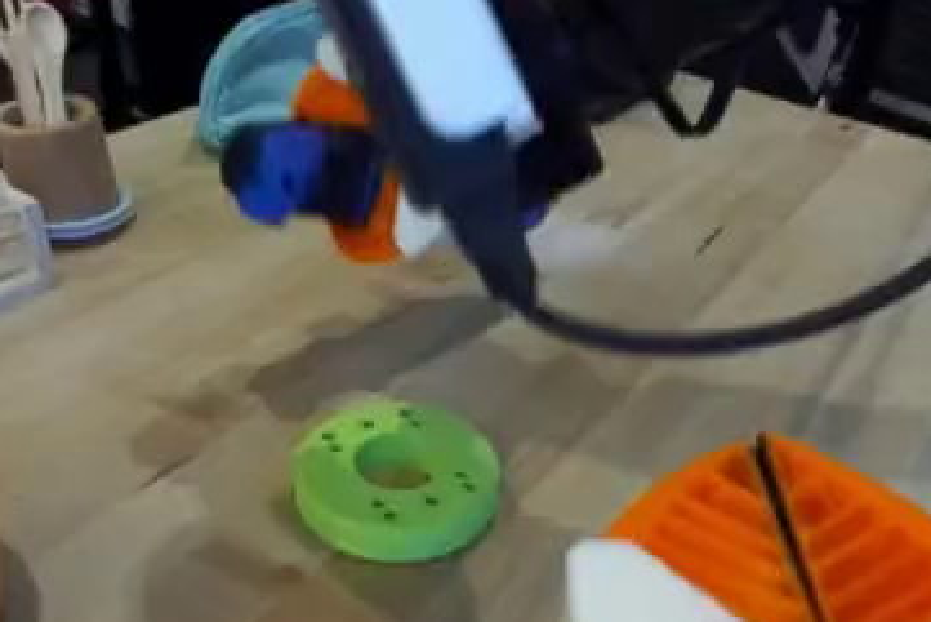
<question>Give your best guess for how wide the lime-green disc is.
1: 8.5 cm
2: 4.3 cm
3: 33.8 cm
4: 17.0 cm</question>
<answer>1</answer>
<question>How far away does the lime-green disc sit from the point where this was shot?
1: 65.6 cm
2: 42.6 cm</question>
<answer>2</answer>
